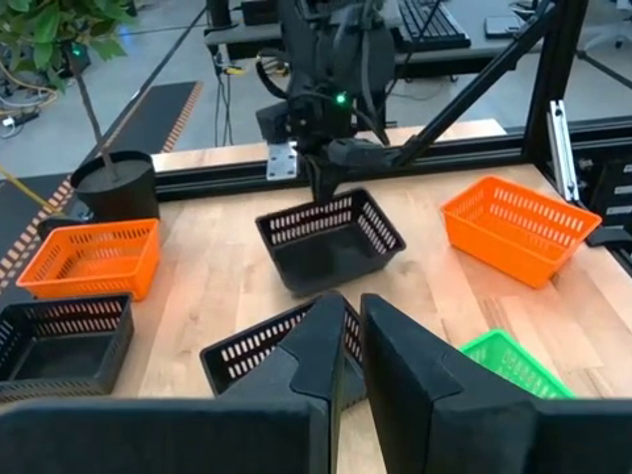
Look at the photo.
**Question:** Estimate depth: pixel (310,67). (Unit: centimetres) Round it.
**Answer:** 44 centimetres.

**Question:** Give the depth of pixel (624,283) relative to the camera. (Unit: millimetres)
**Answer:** 499 millimetres.

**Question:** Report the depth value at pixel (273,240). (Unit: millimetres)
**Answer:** 572 millimetres.

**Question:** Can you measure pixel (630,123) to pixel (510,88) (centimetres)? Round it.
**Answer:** 224 centimetres.

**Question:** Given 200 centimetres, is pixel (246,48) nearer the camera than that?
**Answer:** Yep.

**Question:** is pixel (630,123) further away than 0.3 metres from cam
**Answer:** Yep.

